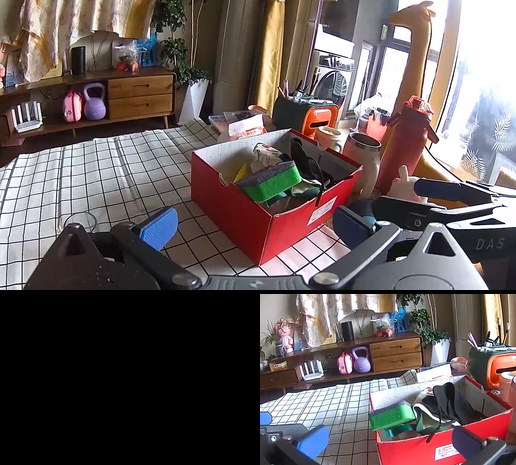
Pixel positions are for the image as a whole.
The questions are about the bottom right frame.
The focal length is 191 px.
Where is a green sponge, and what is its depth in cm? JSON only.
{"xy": [391, 416], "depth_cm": 29.1}
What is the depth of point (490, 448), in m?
0.08
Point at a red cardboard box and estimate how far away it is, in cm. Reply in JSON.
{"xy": [420, 451], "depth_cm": 30.2}
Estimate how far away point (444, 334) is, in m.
1.77
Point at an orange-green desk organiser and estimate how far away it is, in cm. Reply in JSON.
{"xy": [497, 364], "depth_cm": 54.4}
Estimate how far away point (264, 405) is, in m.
0.71
